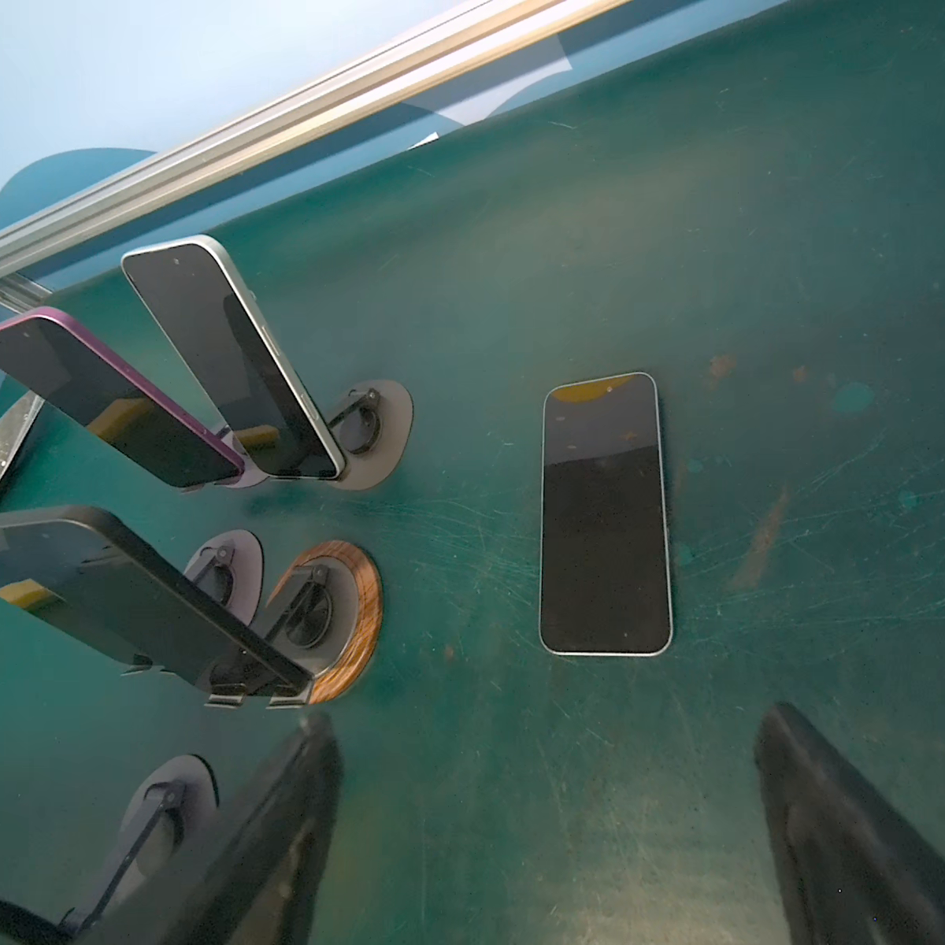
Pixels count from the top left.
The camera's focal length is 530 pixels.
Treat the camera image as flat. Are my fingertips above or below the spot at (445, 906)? above
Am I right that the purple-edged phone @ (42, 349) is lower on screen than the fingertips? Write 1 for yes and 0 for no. 0
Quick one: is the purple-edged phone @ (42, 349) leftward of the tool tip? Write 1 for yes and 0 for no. 1
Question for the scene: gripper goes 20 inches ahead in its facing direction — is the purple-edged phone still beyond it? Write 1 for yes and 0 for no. 0
